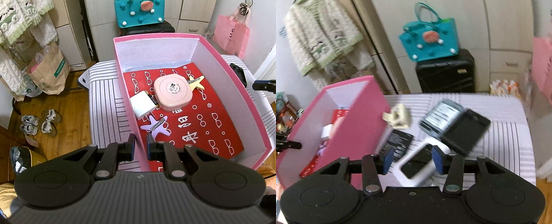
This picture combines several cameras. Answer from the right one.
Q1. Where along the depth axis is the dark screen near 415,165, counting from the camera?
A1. 21.5 cm.

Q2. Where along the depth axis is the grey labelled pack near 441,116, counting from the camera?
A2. 28.7 cm.

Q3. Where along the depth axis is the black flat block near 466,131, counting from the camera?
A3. 23.9 cm.

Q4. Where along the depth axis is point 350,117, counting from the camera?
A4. 21.6 cm.

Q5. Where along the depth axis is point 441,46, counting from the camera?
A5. 70.0 cm.

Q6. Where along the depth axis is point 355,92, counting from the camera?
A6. 33.3 cm.

